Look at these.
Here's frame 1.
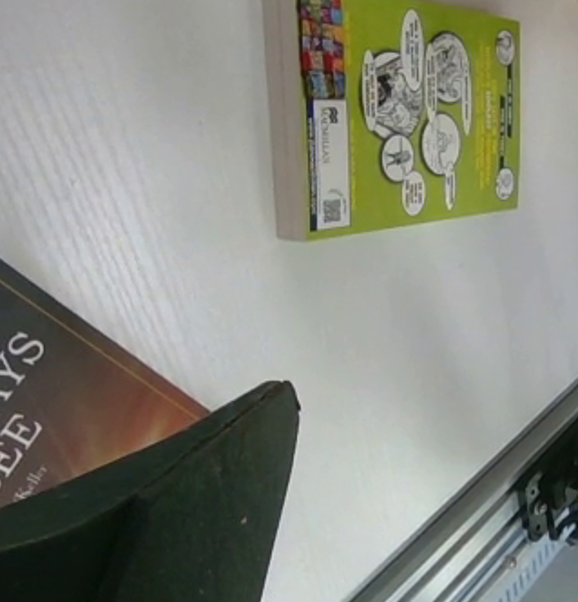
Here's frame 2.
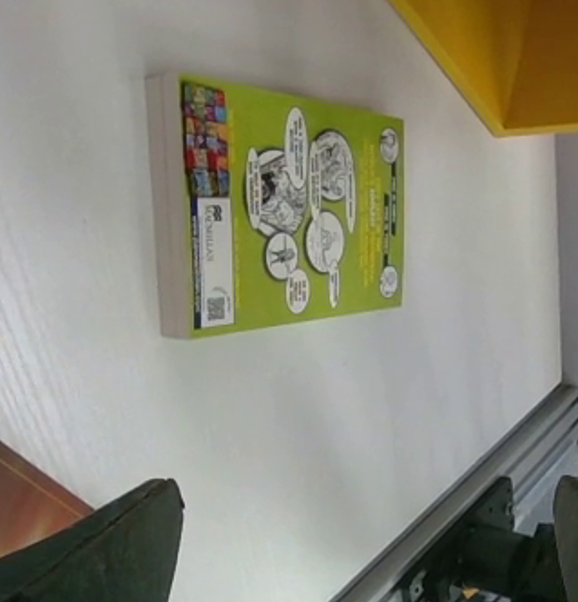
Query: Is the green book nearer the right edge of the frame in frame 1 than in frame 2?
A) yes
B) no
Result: A
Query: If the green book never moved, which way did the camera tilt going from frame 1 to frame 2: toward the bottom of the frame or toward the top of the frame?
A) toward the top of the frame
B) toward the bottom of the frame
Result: A
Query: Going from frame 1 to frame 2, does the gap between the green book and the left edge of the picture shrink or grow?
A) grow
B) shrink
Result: B
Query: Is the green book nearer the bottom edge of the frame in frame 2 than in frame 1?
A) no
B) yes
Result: B
